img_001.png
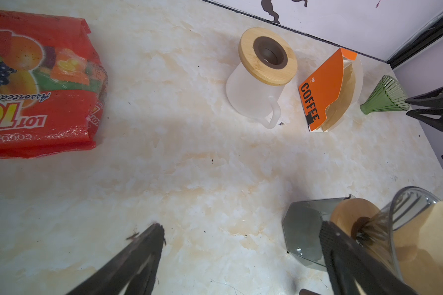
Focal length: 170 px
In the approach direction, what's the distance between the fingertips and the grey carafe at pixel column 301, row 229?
9.4 cm ahead.
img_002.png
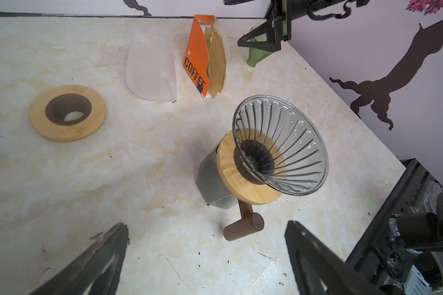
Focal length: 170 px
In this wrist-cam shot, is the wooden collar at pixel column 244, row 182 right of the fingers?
Yes
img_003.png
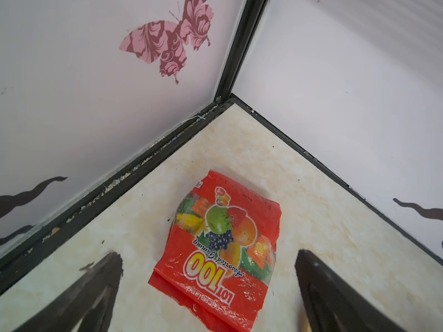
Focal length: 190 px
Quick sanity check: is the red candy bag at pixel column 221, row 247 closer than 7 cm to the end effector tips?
No
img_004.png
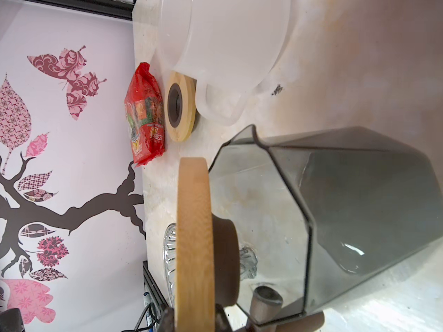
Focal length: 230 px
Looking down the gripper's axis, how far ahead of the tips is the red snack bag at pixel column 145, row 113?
41.8 cm from the fingertips.
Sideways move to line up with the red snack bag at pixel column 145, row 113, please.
Roughly 9.2 cm to the left for the red snack bag at pixel column 145, row 113.
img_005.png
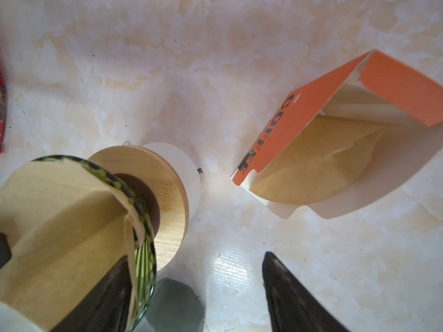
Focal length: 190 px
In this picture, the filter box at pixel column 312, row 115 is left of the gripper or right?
From what I can see, right.
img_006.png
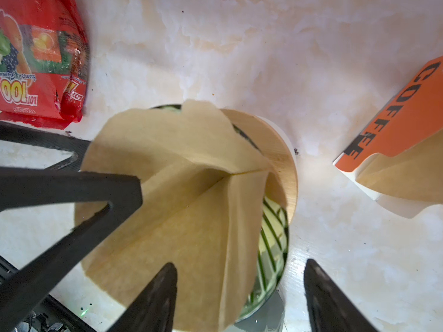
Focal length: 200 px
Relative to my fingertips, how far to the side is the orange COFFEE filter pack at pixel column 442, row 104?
Roughly 11.4 cm to the right.
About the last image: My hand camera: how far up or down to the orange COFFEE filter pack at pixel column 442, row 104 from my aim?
It's 6.2 cm up.
